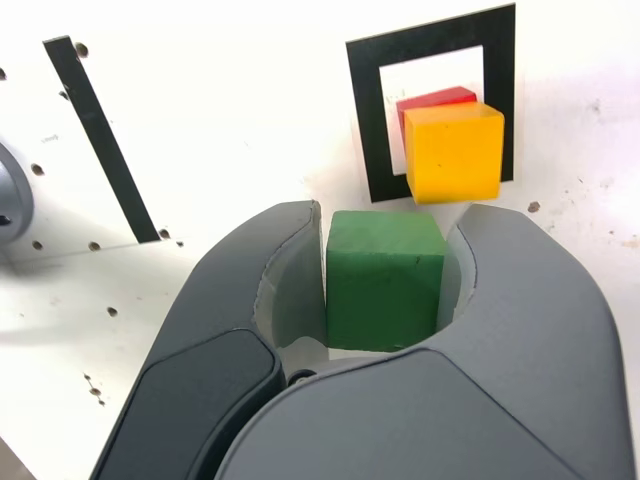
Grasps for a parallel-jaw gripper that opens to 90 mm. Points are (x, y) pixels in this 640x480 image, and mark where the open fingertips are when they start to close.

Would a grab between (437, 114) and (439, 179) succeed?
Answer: No

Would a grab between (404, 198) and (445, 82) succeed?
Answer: Yes

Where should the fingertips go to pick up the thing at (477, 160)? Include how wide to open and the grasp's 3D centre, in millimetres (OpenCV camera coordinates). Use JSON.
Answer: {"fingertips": [[385, 153], [506, 136]], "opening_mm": 63, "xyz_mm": [69, -51, 210]}

